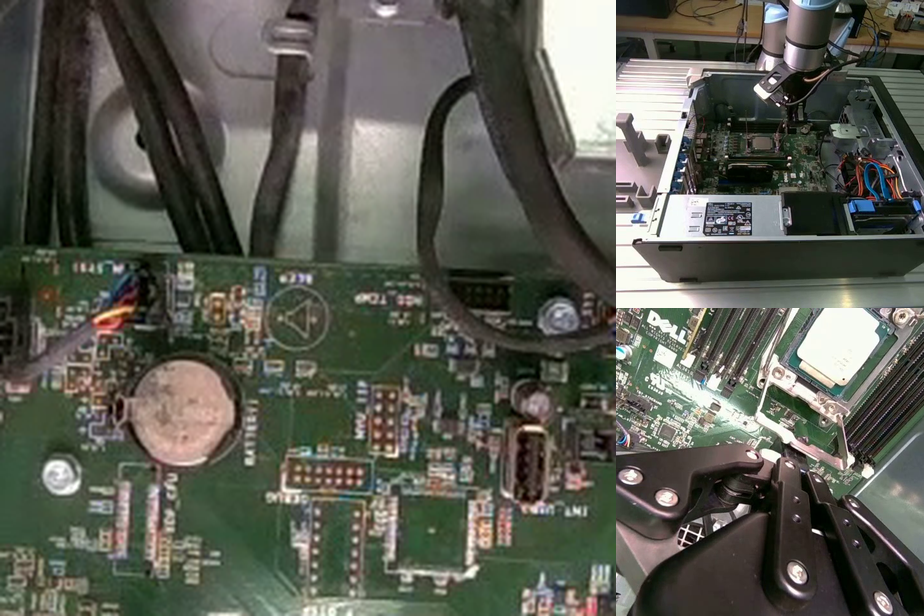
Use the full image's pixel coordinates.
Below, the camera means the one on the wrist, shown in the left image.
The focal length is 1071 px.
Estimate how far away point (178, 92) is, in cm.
21.6
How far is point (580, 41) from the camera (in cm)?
12.5
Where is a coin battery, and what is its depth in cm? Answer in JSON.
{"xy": [181, 410], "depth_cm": 20.0}
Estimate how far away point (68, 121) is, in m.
0.221
